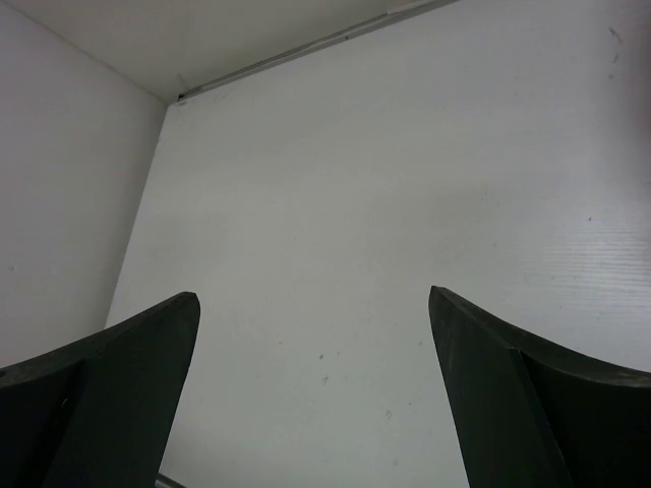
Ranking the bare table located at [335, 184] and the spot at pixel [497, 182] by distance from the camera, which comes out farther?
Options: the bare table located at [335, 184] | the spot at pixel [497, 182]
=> the bare table located at [335, 184]
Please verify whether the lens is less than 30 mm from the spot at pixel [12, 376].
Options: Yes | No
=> No
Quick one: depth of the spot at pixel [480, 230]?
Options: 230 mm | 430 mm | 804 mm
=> 430 mm
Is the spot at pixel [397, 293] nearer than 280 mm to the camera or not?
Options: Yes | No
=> No
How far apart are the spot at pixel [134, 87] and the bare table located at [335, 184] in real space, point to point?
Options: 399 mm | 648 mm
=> 648 mm
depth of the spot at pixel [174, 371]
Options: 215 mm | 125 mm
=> 125 mm
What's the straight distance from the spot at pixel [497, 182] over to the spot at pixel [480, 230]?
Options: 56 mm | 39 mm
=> 56 mm
